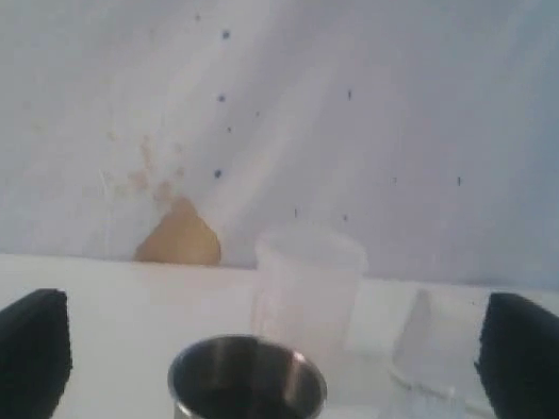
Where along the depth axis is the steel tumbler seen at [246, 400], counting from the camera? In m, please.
About 0.333 m

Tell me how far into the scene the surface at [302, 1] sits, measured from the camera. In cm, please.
About 59.7 cm

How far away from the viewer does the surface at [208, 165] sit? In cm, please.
About 64.6 cm

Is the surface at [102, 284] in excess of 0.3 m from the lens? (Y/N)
Y

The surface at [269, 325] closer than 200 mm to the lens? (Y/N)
N

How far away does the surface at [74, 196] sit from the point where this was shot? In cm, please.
About 63.0 cm

